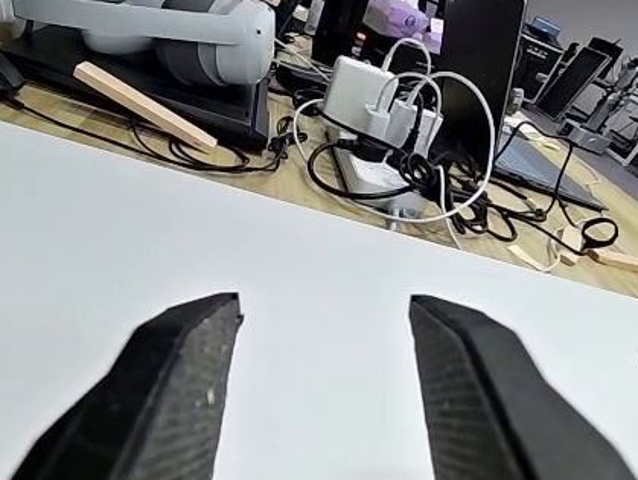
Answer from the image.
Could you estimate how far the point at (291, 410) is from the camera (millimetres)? 228 millimetres
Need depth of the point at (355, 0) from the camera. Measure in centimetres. 101 centimetres
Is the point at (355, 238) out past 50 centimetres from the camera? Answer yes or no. no
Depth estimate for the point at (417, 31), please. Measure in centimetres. 110 centimetres
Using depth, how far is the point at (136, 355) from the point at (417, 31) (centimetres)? 117 centimetres
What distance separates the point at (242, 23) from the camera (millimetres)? 486 millimetres
